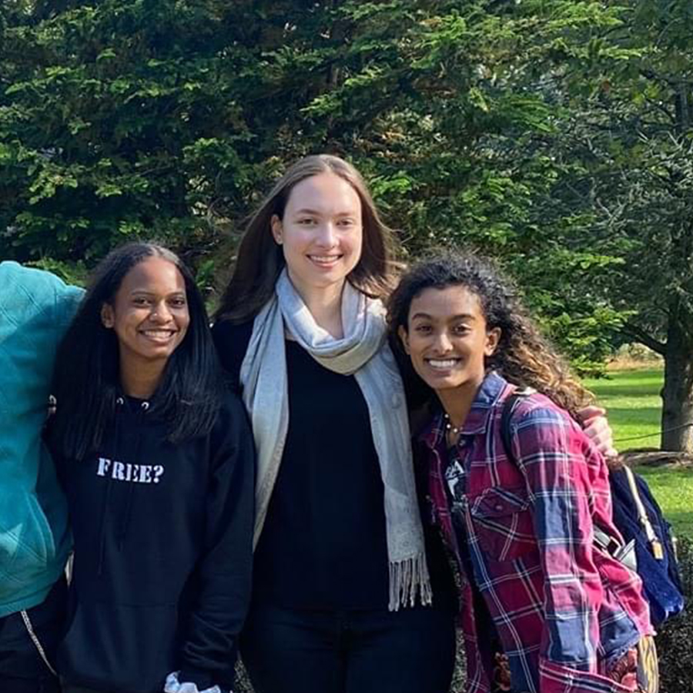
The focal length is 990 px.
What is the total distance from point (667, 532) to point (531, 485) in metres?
0.55

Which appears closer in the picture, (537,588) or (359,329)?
(537,588)

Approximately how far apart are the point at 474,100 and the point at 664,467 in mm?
10350

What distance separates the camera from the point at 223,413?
2.64 meters

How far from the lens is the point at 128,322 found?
258 centimetres

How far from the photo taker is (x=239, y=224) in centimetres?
823

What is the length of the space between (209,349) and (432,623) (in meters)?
0.97

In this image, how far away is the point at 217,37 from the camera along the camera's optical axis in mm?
9195

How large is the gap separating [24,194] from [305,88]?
269 cm

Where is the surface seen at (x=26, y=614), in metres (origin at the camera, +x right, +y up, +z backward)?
(-0.81, -0.68, -2.49)

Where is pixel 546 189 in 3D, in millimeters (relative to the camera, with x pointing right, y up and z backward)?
(2159, 1701, -10680)

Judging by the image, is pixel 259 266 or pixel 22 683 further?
pixel 259 266

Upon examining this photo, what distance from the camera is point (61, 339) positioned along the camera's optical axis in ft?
8.69

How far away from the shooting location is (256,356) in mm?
2791

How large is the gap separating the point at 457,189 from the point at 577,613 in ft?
22.9

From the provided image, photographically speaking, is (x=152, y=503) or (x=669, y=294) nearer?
(x=152, y=503)

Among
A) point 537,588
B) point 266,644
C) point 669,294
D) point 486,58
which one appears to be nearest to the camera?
point 537,588

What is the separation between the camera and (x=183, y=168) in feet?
28.9

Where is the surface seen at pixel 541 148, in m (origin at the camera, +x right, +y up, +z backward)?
(2.97, 3.02, -15.03)

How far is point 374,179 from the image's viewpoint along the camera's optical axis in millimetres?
8281

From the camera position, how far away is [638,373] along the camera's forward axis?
48000 millimetres

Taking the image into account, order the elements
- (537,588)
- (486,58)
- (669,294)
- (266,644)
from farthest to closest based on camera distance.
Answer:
1. (669,294)
2. (486,58)
3. (266,644)
4. (537,588)

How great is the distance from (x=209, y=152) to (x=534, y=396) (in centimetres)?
647
